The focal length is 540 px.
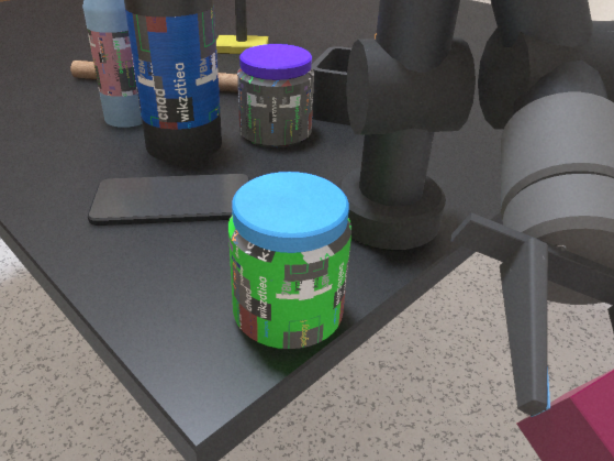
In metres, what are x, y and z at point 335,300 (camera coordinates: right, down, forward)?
(0.019, 0.047, 0.365)

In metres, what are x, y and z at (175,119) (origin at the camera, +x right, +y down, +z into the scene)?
(-0.139, -0.116, 0.552)

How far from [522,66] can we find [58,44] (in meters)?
0.81

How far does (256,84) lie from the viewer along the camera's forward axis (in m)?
0.57

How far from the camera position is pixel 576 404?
21.3 centimetres

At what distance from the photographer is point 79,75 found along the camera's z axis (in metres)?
0.76

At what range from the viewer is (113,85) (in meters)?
0.61

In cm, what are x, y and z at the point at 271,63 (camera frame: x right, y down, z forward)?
(-3.8, -17.9, 56.7)

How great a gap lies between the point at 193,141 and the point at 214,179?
0.206 ft

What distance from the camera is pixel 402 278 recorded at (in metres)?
0.44

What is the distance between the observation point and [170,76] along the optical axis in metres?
0.52

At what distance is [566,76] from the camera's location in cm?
34.7

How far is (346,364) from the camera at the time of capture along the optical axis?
151.6cm

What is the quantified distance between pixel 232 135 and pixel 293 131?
8.2cm

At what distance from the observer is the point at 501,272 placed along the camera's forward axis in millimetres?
282
